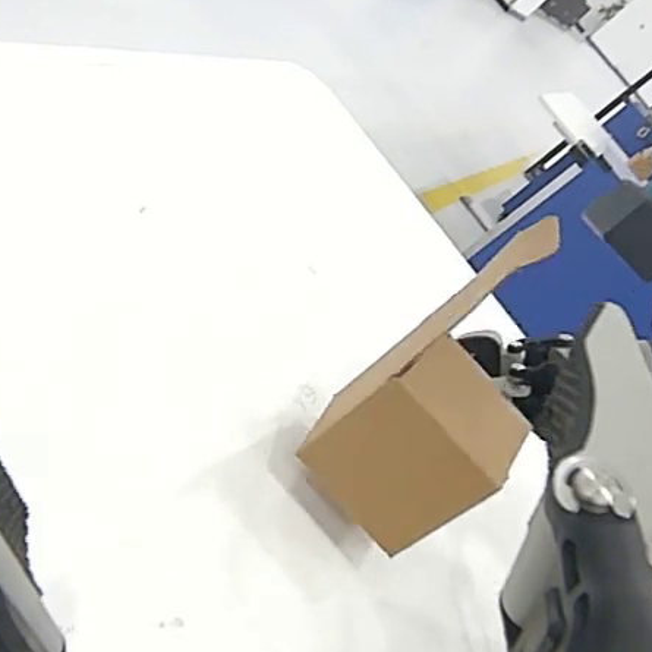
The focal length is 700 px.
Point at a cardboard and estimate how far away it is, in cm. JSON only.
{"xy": [418, 437], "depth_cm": 36.4}
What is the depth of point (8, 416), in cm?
31.4
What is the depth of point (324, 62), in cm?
300.2
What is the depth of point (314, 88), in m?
0.798
